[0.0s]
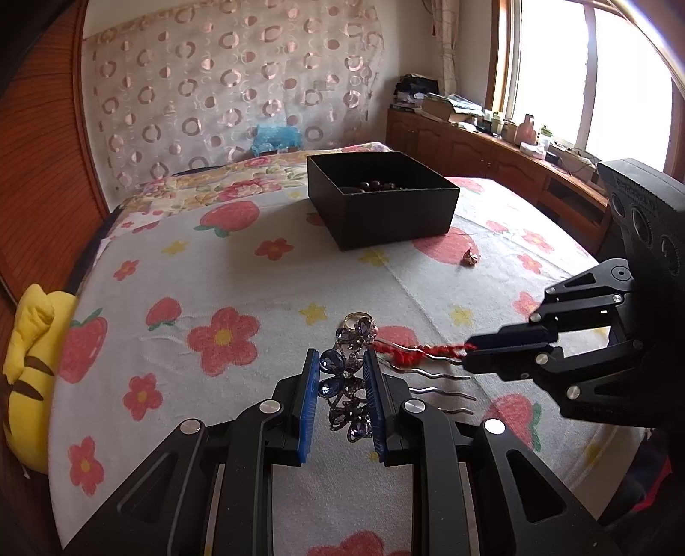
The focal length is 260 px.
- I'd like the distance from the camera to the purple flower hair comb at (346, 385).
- Approx. 11.7 centimetres
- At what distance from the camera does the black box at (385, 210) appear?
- Approx. 22.3 centimetres
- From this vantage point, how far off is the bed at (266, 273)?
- Approx. 21.8 centimetres
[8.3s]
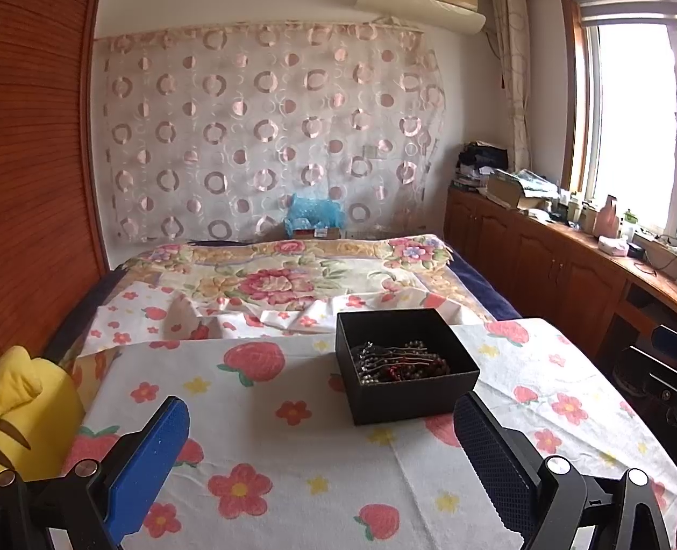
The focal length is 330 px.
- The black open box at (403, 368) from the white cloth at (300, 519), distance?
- Approx. 20.5 centimetres
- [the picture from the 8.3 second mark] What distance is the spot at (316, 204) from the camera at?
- Approx. 215.9 centimetres
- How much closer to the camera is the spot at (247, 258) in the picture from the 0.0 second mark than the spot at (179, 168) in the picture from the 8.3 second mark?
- 164.0 centimetres
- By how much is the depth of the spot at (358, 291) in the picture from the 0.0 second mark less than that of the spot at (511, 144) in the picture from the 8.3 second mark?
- 173.2 centimetres
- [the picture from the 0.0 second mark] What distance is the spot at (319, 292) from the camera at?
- Approx. 20.4 centimetres
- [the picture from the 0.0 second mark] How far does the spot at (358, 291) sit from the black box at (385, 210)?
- Approx. 7.8 centimetres
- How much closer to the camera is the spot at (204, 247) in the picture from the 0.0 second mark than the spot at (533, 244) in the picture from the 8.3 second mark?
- 127.9 centimetres
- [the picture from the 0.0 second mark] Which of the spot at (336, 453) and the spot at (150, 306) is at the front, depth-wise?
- The spot at (336, 453)
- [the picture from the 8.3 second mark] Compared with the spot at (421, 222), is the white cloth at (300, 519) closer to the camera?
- Yes
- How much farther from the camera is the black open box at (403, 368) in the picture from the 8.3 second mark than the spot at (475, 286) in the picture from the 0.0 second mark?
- 14.6 centimetres
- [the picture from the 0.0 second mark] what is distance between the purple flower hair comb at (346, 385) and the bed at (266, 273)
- Approx. 13.4 centimetres
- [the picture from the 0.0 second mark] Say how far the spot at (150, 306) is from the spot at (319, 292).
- Approx. 15.2 centimetres
